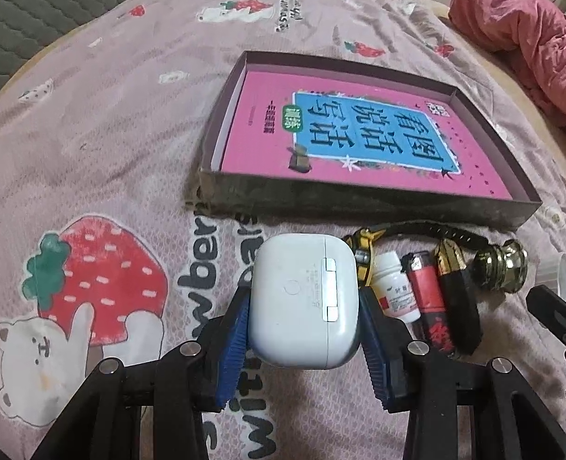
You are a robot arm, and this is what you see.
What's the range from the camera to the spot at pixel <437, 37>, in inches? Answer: 18.5 inches.
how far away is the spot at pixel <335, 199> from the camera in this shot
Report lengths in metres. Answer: 0.183 metres.
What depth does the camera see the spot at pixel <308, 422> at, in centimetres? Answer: 12.7 centimetres.
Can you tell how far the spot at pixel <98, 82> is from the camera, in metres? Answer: 0.267 metres.
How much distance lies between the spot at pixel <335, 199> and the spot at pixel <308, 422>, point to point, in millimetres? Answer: 137 millimetres.
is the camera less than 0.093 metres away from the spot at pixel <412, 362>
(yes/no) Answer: Yes.
